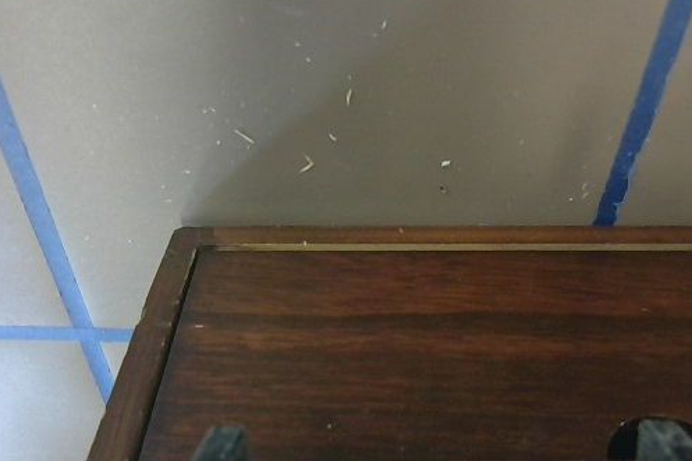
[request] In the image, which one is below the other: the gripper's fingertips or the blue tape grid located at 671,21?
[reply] the gripper's fingertips
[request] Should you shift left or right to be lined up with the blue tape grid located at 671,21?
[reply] right
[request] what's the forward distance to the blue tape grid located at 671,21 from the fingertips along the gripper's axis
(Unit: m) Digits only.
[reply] 0.087
